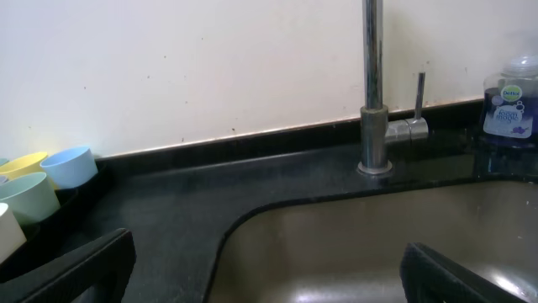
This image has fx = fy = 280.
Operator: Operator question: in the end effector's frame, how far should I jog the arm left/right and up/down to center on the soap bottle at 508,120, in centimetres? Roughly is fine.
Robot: right: 33 cm, then down: 7 cm
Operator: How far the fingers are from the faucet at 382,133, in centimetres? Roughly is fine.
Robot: 32 cm
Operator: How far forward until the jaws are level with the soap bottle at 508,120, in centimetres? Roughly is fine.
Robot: 29 cm
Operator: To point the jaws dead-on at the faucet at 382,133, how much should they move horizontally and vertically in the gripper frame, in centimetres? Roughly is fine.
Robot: right: 15 cm, then down: 8 cm
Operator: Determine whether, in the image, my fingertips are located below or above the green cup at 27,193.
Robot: below
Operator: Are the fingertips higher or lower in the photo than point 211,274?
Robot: higher
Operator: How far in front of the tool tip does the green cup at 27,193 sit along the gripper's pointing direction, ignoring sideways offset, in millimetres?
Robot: 230 mm
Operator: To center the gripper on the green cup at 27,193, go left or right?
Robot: left
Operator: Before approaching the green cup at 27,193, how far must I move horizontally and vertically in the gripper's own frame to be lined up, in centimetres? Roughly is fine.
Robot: left: 34 cm, then down: 15 cm
